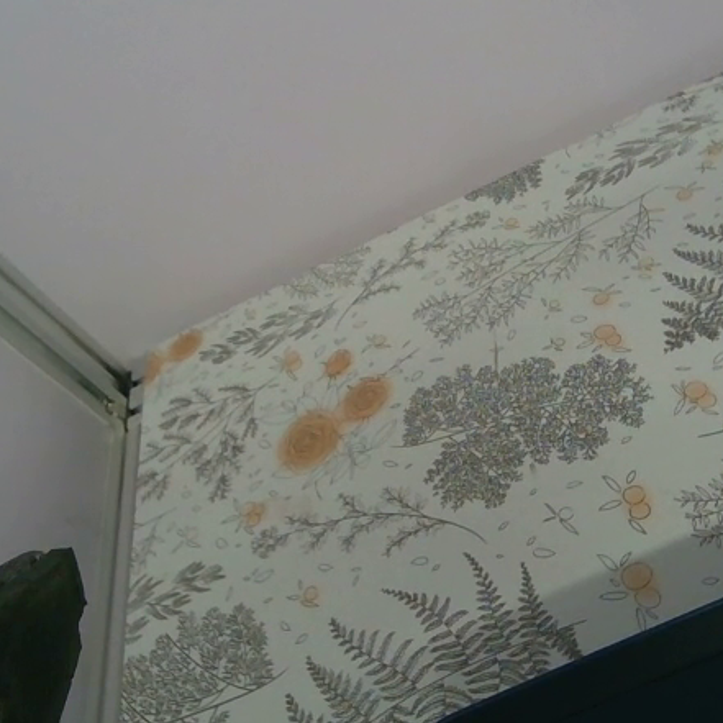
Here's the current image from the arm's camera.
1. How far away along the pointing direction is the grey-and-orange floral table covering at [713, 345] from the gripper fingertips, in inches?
9.5
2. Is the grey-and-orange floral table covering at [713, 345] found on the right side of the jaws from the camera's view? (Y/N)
Y
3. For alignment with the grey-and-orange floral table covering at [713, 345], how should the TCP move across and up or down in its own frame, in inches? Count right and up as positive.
(5.9, -3.2)
